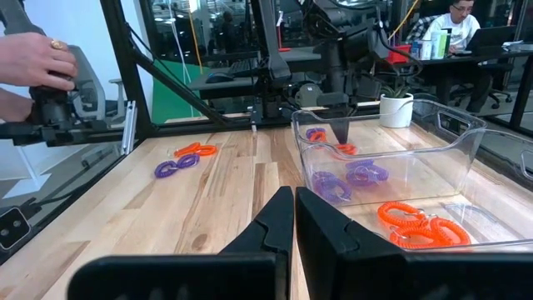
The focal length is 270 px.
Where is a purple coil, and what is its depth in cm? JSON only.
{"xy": [167, 167], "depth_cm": 55.9}
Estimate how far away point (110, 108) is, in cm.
256.2
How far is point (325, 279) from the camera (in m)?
0.07
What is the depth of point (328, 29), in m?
0.53
